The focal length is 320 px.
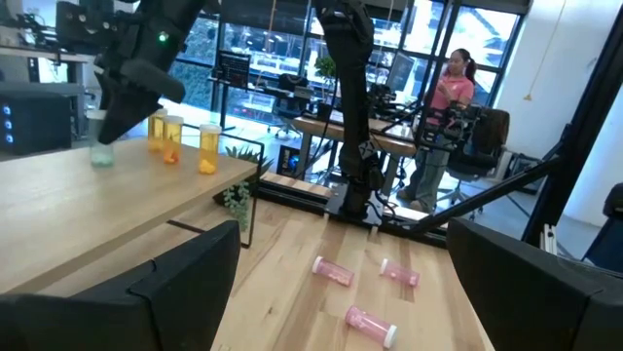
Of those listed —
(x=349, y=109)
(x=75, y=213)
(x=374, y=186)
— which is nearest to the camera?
(x=75, y=213)

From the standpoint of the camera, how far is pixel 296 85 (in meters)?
4.074

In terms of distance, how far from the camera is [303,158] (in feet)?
6.974

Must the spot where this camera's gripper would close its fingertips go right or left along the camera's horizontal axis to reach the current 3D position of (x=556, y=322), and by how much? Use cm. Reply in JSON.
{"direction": "right", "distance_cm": 4.0}

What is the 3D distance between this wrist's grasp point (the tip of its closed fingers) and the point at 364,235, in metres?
0.560

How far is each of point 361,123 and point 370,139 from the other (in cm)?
4.9

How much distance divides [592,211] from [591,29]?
80.69 inches

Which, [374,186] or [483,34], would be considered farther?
[483,34]

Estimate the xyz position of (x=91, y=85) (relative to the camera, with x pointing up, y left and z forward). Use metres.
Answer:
(1.084, 2.607, 3.634)

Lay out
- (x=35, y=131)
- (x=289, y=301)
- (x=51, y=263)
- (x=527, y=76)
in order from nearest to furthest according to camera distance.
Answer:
1. (x=51, y=263)
2. (x=289, y=301)
3. (x=35, y=131)
4. (x=527, y=76)

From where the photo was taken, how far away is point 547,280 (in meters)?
0.066

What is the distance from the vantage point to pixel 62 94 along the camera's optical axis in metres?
2.850

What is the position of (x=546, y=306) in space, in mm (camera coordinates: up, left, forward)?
(-27, -49, 66)

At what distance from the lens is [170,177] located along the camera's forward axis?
0.373 metres

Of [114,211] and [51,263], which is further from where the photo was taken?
[114,211]

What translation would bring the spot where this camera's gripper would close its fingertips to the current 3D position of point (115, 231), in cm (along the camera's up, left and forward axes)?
(-2.3, 16.9, 14.0)

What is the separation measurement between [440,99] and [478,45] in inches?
88.77

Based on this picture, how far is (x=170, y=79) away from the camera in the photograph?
311 mm

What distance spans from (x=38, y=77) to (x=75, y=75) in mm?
330

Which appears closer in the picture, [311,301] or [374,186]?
[311,301]

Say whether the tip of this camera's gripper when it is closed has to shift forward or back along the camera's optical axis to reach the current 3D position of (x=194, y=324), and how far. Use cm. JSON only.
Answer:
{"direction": "back", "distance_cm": 3.4}

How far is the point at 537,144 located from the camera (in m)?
3.910

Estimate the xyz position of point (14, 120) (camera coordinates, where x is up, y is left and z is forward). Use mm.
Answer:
(460, 2386, 2478)

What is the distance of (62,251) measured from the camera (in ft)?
0.708

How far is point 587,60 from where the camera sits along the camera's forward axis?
3628mm

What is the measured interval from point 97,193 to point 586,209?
179.18 inches

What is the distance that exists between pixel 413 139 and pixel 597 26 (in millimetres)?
3290
